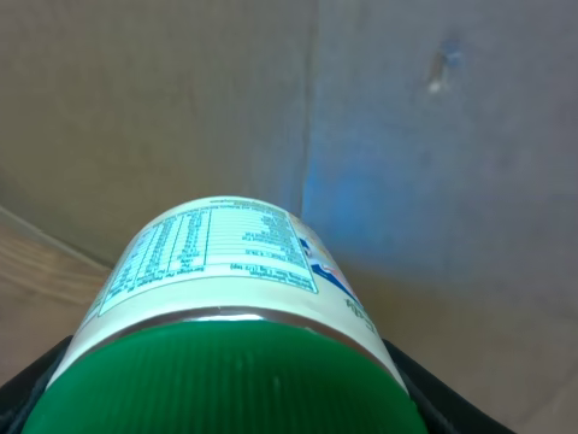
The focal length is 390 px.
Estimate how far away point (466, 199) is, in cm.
15.3
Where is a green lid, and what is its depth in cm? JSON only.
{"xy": [195, 375], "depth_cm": 5.3}
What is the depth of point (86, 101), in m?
0.249
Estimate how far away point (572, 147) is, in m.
0.124
